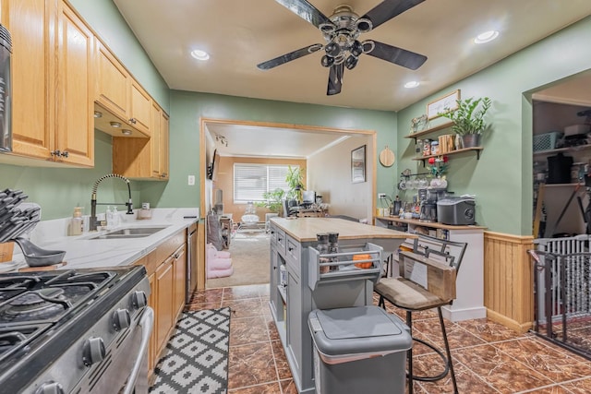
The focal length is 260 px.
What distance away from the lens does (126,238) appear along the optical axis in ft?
5.67

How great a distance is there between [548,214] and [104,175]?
5.04 meters

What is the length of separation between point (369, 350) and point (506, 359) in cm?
150

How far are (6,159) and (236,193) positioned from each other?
24.8ft

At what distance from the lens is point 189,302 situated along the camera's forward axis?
9.23ft

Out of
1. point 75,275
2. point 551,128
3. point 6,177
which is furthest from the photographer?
point 551,128

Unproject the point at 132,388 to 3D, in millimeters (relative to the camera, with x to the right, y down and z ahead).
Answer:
(-495, 583, 780)

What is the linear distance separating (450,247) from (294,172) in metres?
6.56

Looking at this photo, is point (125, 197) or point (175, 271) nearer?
point (175, 271)

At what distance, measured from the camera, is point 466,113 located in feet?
8.68

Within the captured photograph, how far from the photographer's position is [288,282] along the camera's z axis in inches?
67.7

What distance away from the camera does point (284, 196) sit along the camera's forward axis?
8680 millimetres

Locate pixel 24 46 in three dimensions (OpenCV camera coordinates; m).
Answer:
(-1.09, -0.61, 1.04)

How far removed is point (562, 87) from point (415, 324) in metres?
2.73

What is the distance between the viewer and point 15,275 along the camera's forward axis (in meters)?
0.90

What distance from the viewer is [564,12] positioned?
1793mm

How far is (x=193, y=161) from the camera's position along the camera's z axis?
3258 mm

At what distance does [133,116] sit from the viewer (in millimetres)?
2090

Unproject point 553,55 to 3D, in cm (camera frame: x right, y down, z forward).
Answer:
(206, -113, 205)

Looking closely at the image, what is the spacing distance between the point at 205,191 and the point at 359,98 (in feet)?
7.89

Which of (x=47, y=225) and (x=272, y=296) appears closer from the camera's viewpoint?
(x=47, y=225)

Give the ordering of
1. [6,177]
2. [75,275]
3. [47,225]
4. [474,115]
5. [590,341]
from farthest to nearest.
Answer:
[474,115], [590,341], [47,225], [6,177], [75,275]
